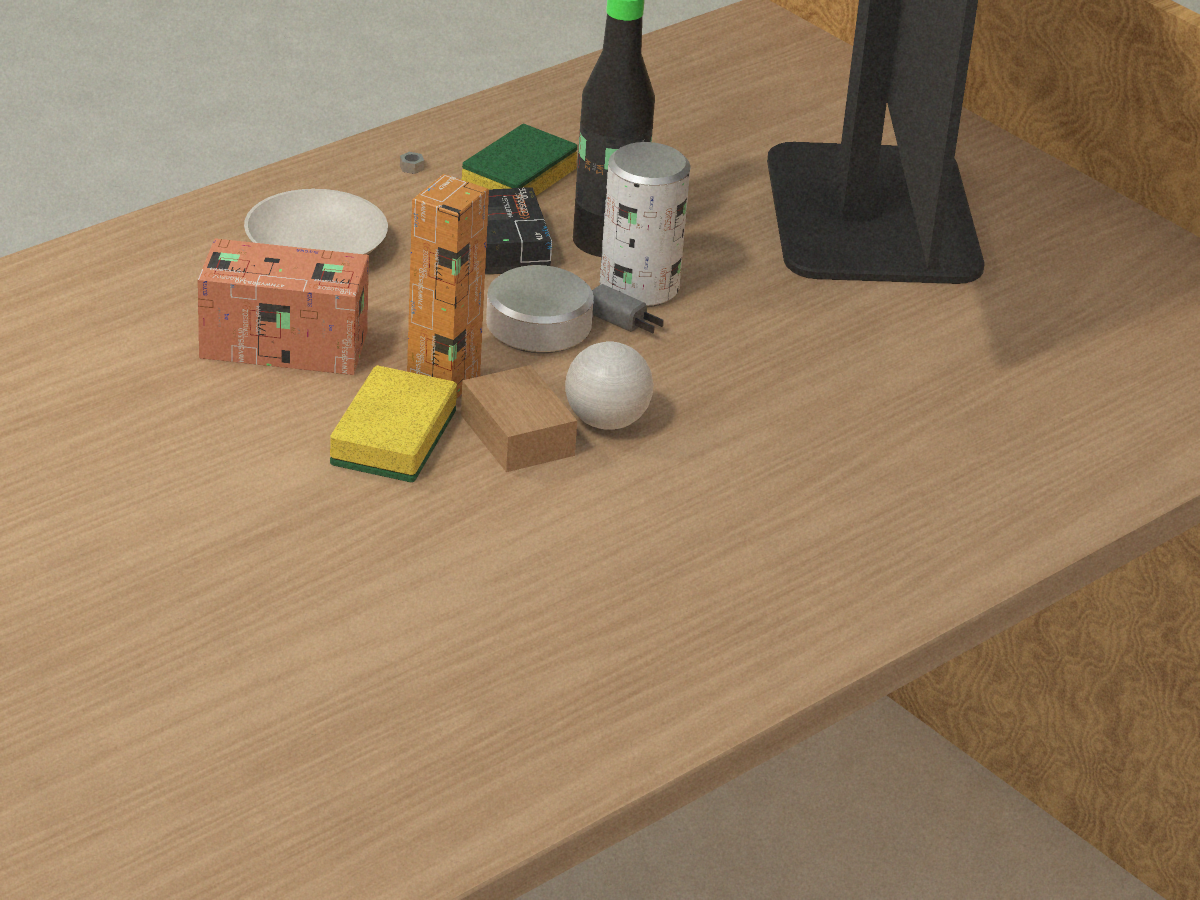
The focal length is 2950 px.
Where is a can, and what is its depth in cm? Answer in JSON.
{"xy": [539, 309], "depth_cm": 233.9}
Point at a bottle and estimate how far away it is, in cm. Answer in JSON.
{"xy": [611, 117], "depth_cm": 240.0}
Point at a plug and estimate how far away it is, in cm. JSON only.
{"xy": [622, 310], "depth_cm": 237.5}
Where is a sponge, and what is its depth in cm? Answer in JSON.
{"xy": [522, 161], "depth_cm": 254.9}
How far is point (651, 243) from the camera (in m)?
2.38
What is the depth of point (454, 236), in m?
2.20
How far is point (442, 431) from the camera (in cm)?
224.8
